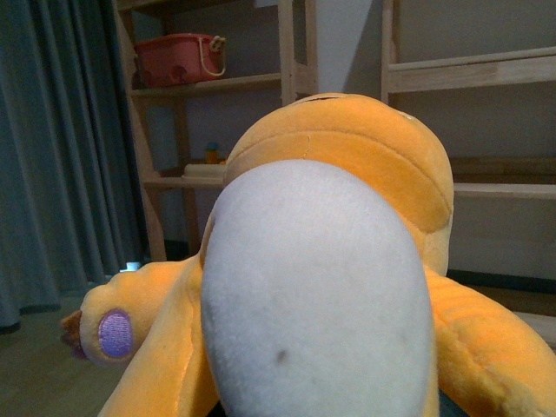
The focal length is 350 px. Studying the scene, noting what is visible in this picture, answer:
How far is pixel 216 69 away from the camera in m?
1.06

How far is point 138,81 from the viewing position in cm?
115.5

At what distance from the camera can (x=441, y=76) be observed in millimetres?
815

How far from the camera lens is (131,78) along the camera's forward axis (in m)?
1.14

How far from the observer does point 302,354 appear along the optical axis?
87mm

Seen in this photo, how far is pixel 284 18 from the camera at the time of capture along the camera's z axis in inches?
33.53
